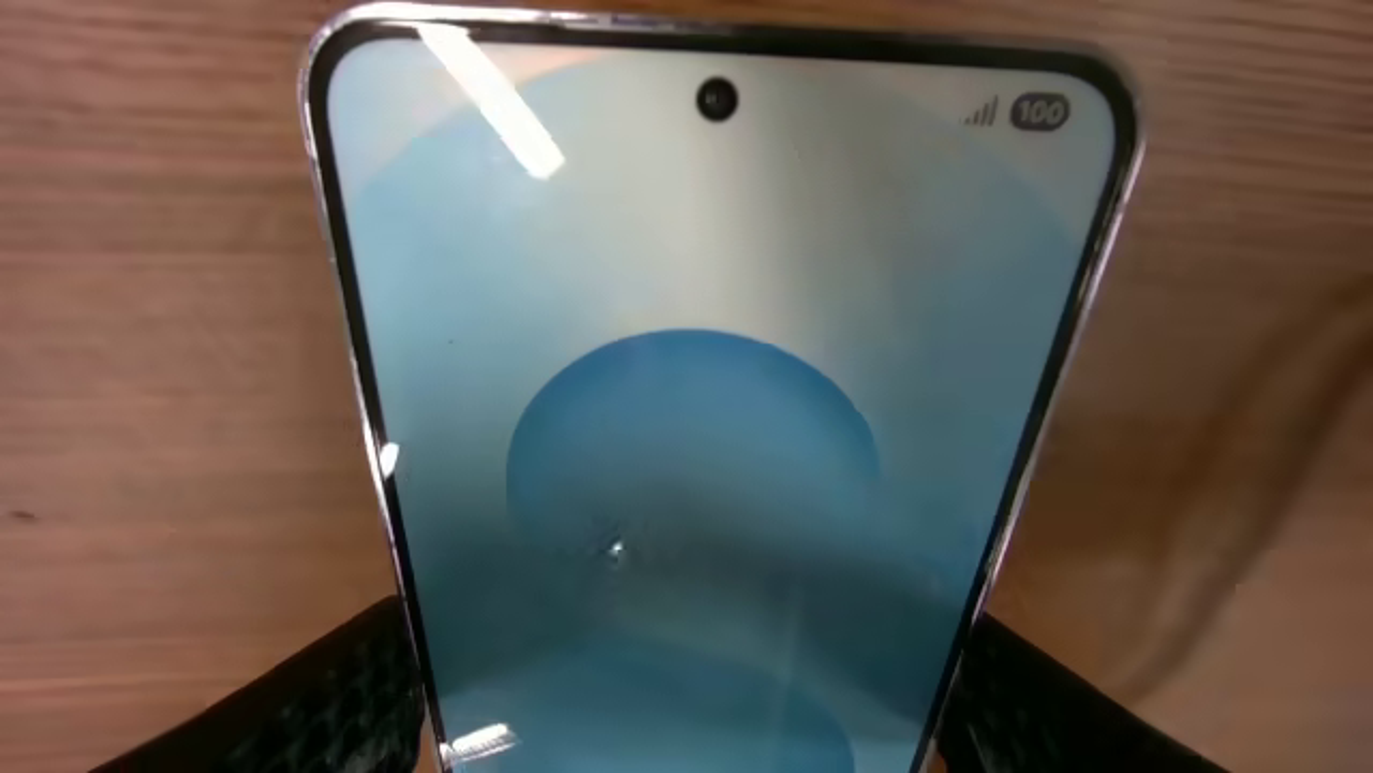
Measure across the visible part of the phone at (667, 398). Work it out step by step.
True span ≈ 7.2 cm
Opposite edges: (357, 383), (1042, 418)
Span in pixels = √((1042 - 357)² + (418 - 383)²) = 686 px
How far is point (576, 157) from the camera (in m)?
0.063
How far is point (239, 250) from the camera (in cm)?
12.2
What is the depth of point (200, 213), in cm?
11.7
